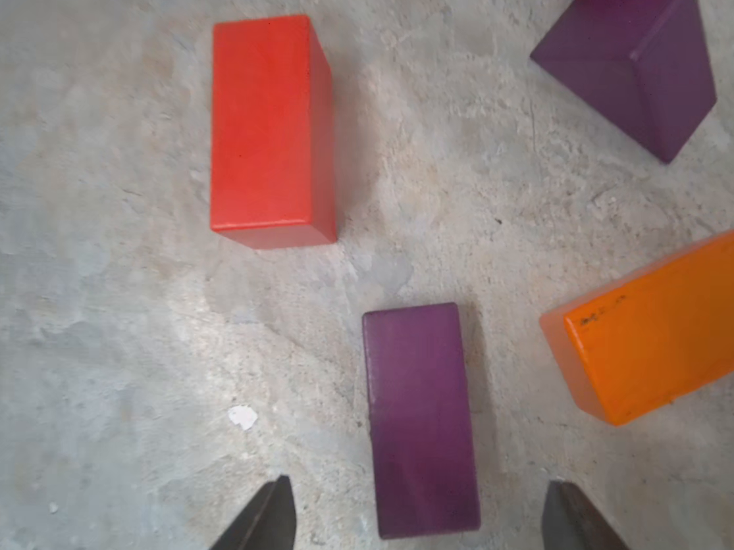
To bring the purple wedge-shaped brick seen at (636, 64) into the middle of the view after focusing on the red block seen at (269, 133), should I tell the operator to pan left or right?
Right

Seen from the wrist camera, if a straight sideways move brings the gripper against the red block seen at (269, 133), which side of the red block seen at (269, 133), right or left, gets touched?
Right

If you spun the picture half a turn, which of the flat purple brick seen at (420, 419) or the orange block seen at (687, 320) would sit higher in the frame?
The flat purple brick

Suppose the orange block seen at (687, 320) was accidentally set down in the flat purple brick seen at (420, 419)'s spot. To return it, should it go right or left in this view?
Right

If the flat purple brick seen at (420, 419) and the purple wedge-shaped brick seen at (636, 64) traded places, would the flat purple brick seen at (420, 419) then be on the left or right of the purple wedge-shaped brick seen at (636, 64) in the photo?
Right

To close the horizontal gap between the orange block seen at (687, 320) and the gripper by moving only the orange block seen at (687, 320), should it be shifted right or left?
Left

